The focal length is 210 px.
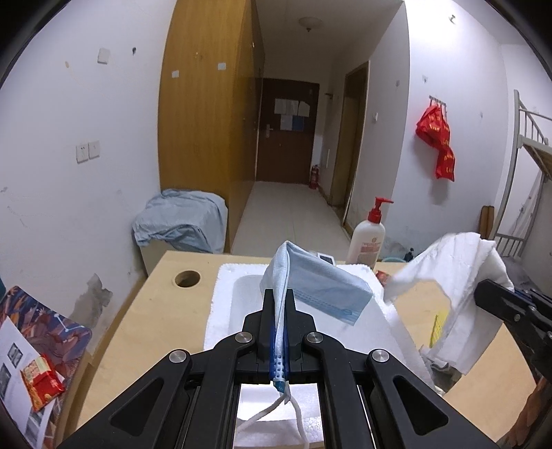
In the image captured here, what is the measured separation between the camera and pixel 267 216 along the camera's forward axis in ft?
8.642

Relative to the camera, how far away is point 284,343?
0.265 ft

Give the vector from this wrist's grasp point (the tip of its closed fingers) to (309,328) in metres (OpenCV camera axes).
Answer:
(0.014, 0.003, -0.045)

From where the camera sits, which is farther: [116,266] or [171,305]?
[116,266]

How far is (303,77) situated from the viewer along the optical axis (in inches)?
119.20

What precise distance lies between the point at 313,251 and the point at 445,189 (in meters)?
1.412

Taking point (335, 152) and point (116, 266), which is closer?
point (116, 266)

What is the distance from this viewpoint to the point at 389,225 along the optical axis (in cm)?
160.0

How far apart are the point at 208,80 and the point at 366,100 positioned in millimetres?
1614

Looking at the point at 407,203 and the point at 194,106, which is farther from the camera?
the point at 407,203

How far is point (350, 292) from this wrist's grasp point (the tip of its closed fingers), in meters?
0.058

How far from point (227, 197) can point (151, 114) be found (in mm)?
900

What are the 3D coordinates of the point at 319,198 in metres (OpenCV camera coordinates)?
(0.701, -0.707, 3.456)

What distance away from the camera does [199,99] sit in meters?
1.199

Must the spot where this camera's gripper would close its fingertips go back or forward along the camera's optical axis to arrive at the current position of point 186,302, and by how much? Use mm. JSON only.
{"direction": "forward", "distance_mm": 242}

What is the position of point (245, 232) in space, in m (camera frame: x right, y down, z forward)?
(-0.329, -0.082, 2.209)

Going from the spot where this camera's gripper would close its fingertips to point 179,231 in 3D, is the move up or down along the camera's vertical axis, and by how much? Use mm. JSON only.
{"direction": "up", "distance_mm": 90}

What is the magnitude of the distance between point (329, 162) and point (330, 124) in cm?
71.1

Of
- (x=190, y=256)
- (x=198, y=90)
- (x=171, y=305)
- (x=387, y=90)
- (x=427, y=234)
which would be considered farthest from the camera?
(x=427, y=234)

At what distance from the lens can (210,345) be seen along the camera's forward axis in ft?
0.456

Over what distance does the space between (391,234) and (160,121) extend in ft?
6.841

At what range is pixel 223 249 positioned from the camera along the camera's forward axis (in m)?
1.751

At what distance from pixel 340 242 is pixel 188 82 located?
6.732 feet

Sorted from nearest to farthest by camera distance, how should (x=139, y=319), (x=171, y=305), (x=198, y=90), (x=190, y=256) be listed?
(x=139, y=319) → (x=171, y=305) → (x=190, y=256) → (x=198, y=90)

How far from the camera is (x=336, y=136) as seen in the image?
277.1cm

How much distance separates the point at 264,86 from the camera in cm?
312.6

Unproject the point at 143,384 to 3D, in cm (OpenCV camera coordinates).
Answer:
(-4.4, 4.7, 4.7)
